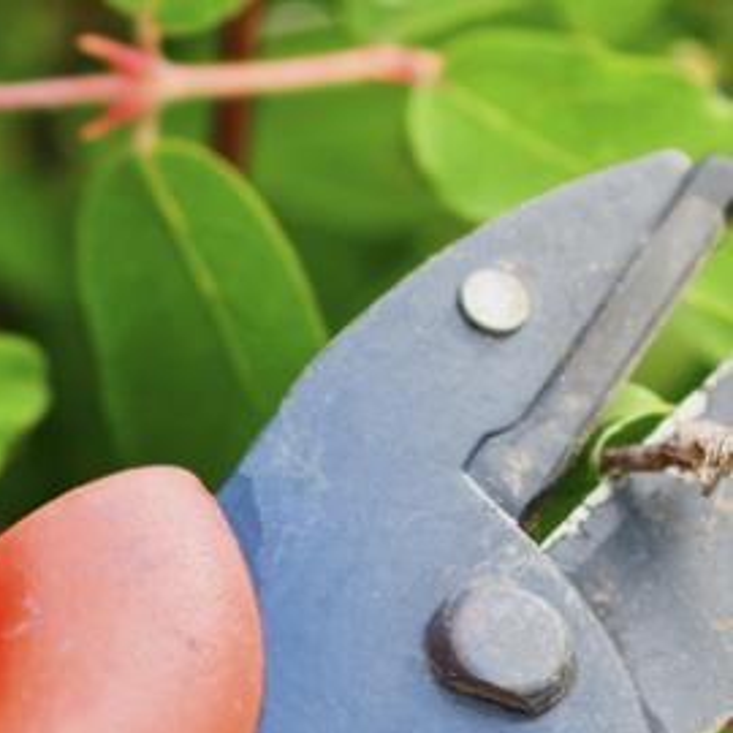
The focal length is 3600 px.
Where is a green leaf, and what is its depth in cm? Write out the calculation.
Location: (191, 308)
Edges: (164, 145), (218, 479)
Apparent span = sqrt((218 - 164)^2 + (479 - 145)^2) = 338 px
Actual span: about 3.6 cm
Distance = focal length * actual span / apparent span = 3600 * 3.6 / 338 = 38.3 cm
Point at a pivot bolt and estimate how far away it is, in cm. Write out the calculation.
Location: (503, 647)
Edges: (435, 614), (571, 682)
Apparent span = sqrt((571 - 435)^2 + (682 - 614)^2) = 152 px
Actual span: about 1.3 cm
Distance = focal length * actual span / apparent span = 3600 * 1.3 / 152 = 30.8 cm
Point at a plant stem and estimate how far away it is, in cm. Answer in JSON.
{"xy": [126, 85], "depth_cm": 38.7}
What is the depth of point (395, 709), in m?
0.314
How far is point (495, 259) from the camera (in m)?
0.327
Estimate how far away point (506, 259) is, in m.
0.327
